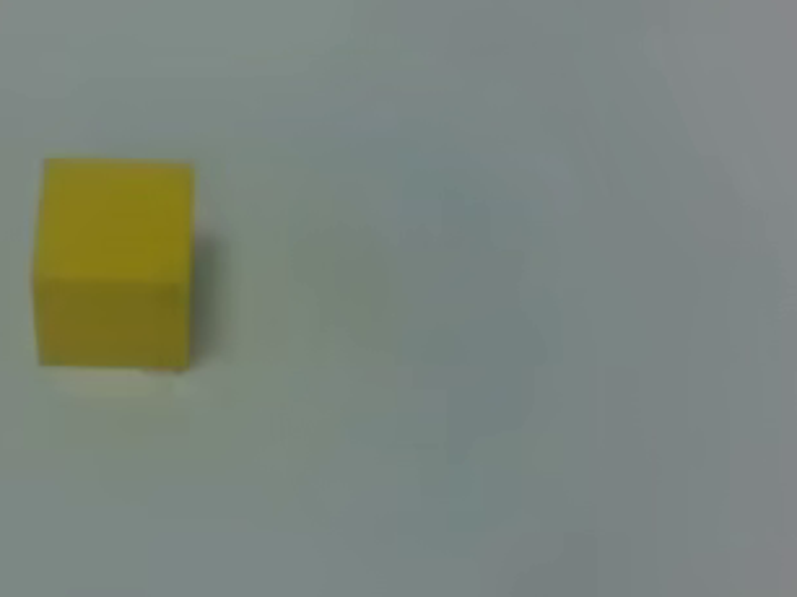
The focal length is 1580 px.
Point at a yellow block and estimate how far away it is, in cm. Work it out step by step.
Position in the image: (112, 260)
Edge pixels: (112, 159), (112, 367)
Span in the image = 367 - 159 = 208 px
True span ≈ 5.5 cm
Distance = focal length * true span / span in the image = 1580 * 5.5 / 208 = 41.8 cm
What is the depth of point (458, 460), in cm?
41.0
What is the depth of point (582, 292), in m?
0.446
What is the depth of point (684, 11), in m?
0.519
